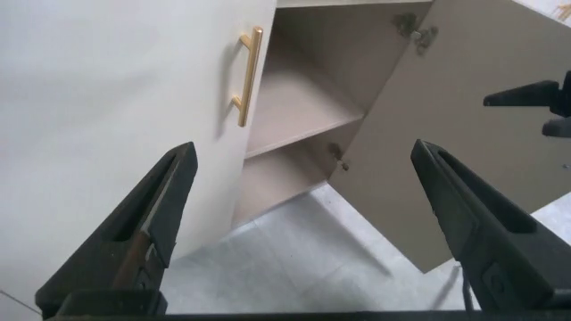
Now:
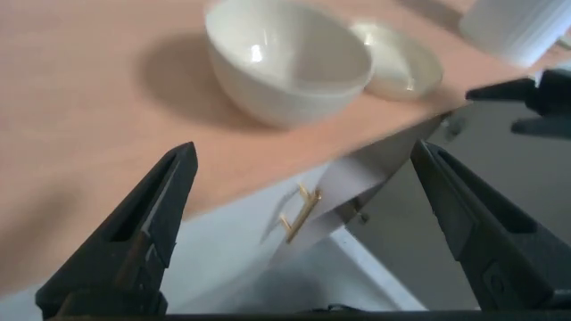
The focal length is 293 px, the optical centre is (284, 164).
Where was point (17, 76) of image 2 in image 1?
out of view
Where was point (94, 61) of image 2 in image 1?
out of view
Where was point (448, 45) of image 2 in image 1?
out of view
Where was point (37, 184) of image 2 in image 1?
out of view
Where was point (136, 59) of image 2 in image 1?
out of view
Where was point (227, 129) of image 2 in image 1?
out of view
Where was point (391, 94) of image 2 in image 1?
out of view
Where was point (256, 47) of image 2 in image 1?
out of view
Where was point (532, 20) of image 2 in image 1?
out of view
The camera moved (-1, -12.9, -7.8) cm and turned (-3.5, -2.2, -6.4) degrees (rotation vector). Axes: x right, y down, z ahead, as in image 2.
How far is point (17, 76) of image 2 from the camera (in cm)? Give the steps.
Same point in image 1: out of view, so can't triangulate
Depth by eye ≈ 21.7 cm
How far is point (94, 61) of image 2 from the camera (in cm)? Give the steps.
Same point in image 1: out of view, so can't triangulate
Depth by eye ≈ 24.7 cm
